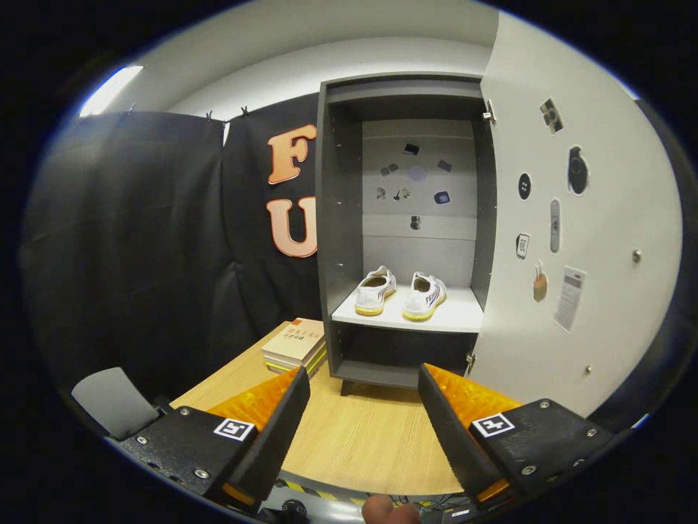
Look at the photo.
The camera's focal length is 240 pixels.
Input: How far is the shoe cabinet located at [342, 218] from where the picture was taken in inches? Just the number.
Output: 22
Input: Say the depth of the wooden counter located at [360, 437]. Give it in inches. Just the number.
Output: 16
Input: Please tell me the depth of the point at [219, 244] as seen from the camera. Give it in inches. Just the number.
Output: 42
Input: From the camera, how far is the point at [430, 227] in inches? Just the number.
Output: 26
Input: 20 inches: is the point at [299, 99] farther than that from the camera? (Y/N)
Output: Y
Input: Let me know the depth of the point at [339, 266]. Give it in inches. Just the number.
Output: 22
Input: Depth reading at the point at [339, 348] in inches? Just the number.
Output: 22
